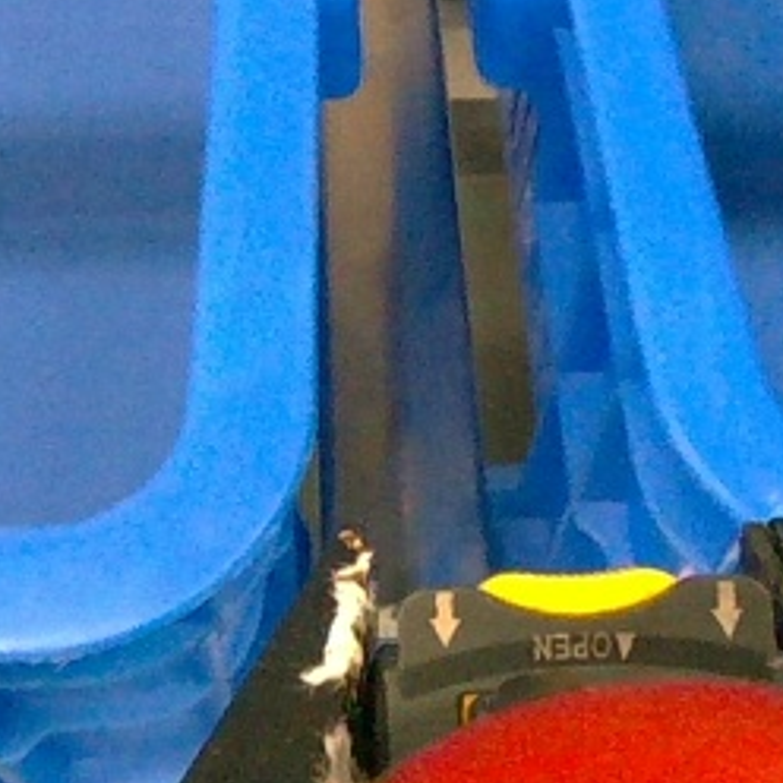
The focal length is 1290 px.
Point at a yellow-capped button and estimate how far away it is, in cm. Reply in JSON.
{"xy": [610, 591], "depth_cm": 8.9}
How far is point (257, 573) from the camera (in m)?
0.148
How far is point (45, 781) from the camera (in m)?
0.220
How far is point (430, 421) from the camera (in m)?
0.315
